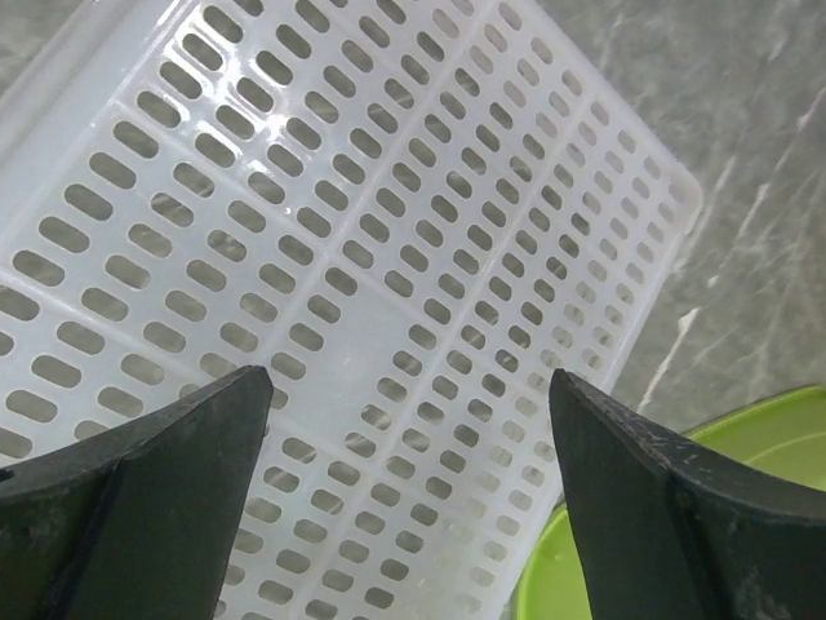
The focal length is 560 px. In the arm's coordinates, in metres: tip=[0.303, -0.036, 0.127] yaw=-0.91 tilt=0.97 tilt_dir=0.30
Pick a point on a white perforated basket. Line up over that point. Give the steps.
White perforated basket: pixel (345, 193)
Spot straight below the gripper: (302, 350)
Gap right in the image ≈ 0.019 m
Gap up in the image ≈ 0.073 m
Image right, in the arm's axes = (cos(yaw), sin(yaw)) = (cos(-0.91), sin(-0.91)) = (0.614, -0.790)
Image up, in the arm's axes = (-sin(yaw), cos(yaw)) = (0.790, 0.614)
Move = gap right · image right + gap up · image up = 0.019 · (0.614, -0.790) + 0.073 · (0.790, 0.614) = (0.069, 0.030) m
New position = tip + move = (0.303, -0.036) + (0.069, 0.030) = (0.372, -0.006) m
Length of the move = √(0.069² + 0.030²) = 0.075 m
Lined up before the move (within 0.02 m)? 0.075 ≥ 0.02, so no
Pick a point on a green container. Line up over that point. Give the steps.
Green container: pixel (802, 435)
Spot straight below the gripper: (302, 350)
Gap right in the image ≈ 0.328 m
Gap up in the image ≈ -0.064 m
Image right, in the arm's axes = (cos(yaw), sin(yaw)) = (cos(-0.91), sin(-0.91)) = (0.614, -0.790)
Image up, in the arm's axes = (-sin(yaw), cos(yaw)) = (0.790, 0.614)
Move = gap right · image right + gap up · image up = 0.328 · (0.614, -0.790) + (-0.064) · (0.790, 0.614) = (0.151, -0.298) m
New position = tip + move = (0.303, -0.036) + (0.151, -0.298) = (0.454, -0.334) m
Length of the move = √(0.151² + (-0.298)²) = 0.334 m
Lined up before the move (within 0.02 m)? 0.334 ≥ 0.02, so no
